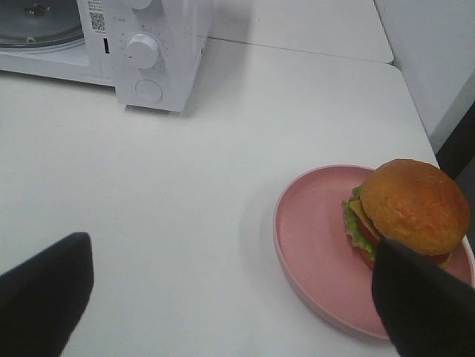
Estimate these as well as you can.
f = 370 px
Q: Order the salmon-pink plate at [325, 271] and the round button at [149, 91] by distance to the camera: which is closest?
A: The salmon-pink plate
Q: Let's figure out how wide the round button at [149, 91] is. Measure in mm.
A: 35mm
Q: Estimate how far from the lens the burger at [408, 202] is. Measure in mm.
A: 339mm
